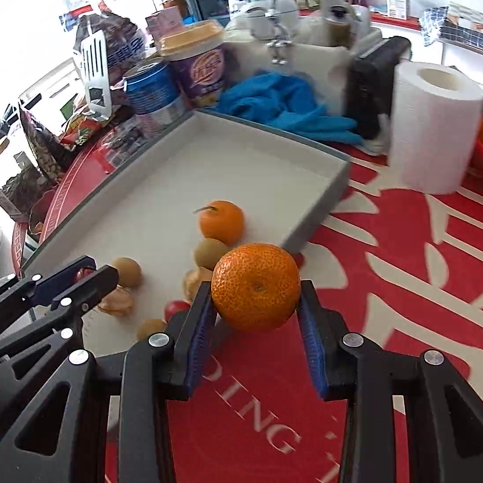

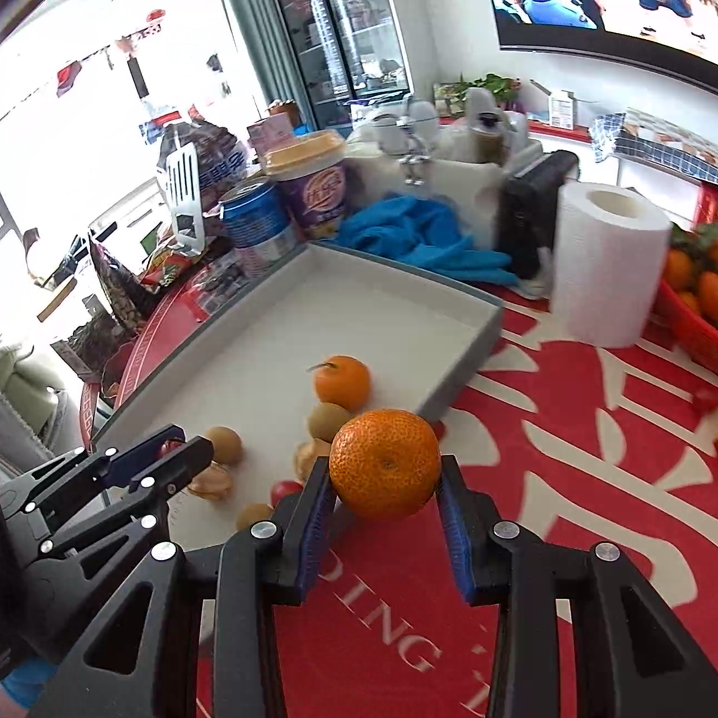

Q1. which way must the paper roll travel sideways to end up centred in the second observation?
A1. Left

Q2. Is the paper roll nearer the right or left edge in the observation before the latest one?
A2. Right

